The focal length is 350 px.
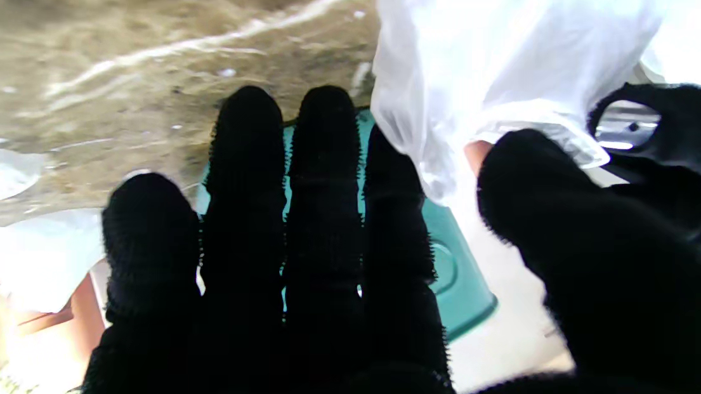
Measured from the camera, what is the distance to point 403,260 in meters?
0.101

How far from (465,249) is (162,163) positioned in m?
0.194

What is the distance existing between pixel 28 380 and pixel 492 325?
2.329ft

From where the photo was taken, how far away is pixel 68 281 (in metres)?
0.237

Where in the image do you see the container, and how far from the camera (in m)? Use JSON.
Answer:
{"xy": [456, 253], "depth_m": 0.220}

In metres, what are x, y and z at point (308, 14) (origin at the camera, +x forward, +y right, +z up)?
(0.116, -0.014, 0.062)

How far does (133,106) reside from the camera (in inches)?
5.04

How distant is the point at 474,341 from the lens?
0.625m

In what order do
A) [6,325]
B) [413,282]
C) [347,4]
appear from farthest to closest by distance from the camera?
1. [6,325]
2. [347,4]
3. [413,282]

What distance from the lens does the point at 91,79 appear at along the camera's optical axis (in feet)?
0.340

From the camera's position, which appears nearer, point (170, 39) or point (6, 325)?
point (170, 39)

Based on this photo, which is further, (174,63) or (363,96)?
(363,96)

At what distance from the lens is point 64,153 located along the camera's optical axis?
0.461ft

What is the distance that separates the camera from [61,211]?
207mm

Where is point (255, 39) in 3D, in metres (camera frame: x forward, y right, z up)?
(0.118, -0.033, 0.055)

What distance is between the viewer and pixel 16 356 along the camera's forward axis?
0.412 meters

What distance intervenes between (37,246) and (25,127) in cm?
13.3

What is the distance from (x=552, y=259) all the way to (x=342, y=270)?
0.050 metres
